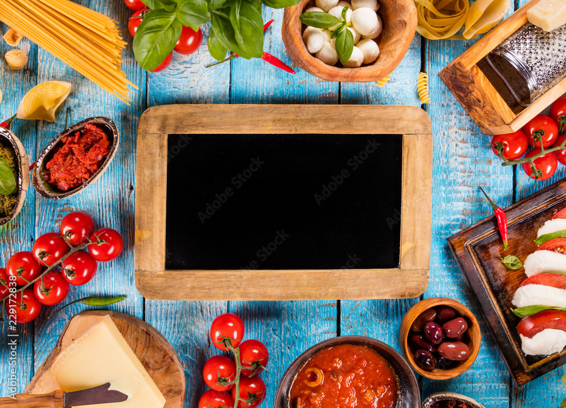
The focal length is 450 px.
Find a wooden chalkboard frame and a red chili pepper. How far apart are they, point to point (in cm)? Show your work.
Wooden chalkboard frame: pixel (281, 279), depth ≈ 41.4 cm
Red chili pepper: pixel (499, 219), depth ≈ 43.1 cm
Difference in the image plane ≈ 21.8 cm
Depth difference = 43.1 − 41.4 = 1.7 cm
Distance = √(difference in the image plane² + depth difference²) = √(21.8² + 1.7²) = 21.9 cm
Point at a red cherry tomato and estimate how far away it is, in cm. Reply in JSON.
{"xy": [227, 330], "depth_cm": 40.8}
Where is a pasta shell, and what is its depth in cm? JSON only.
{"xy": [43, 101], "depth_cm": 42.1}
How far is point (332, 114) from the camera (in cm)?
41.2
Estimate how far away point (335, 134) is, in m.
0.413
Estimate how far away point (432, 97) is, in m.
0.445
